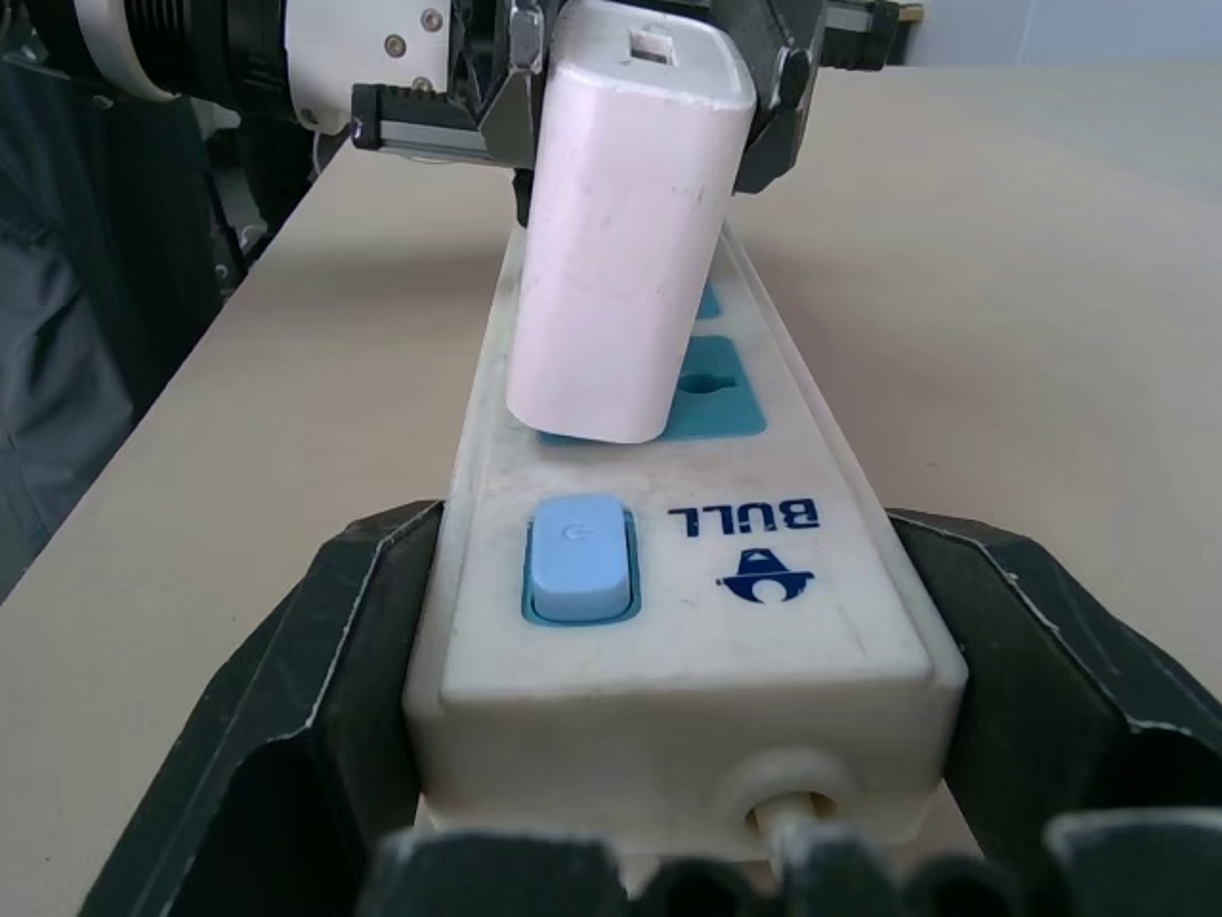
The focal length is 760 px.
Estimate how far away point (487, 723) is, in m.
0.072
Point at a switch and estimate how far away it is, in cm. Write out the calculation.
Location: (579, 574)
Edges: (527, 559), (629, 559)
Size in pixels = 629 − 527 = 102 px
True size ≈ 1.1 cm
Depth = focal length × true size ÷ size in pixels = 760 × 1.1 ÷ 102 = 8.2 cm
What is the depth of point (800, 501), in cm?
9.2
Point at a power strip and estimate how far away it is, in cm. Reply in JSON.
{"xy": [783, 660], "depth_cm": 7.3}
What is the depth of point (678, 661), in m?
0.074
